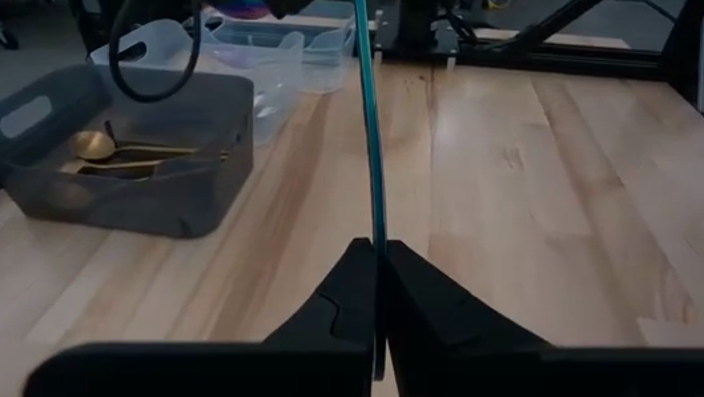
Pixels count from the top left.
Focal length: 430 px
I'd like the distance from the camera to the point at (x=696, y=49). ~570 mm
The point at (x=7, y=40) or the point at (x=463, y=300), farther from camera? the point at (x=7, y=40)
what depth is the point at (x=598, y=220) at ~376 mm
